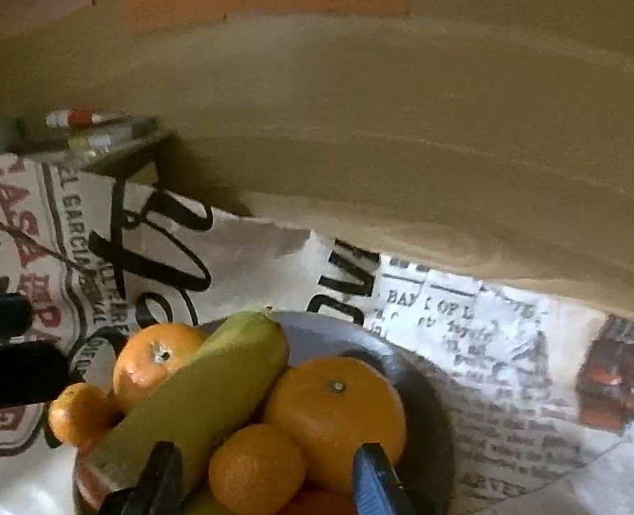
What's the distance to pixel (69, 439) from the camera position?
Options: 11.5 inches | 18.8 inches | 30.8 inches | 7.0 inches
7.0 inches

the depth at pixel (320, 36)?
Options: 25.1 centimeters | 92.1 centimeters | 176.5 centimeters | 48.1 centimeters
25.1 centimeters

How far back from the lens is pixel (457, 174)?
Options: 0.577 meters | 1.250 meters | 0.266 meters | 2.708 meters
0.266 meters

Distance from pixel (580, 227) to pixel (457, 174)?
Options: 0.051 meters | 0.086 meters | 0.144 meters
0.086 meters

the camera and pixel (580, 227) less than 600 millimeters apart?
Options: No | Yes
Yes

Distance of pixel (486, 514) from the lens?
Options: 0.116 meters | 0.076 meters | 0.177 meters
0.177 meters

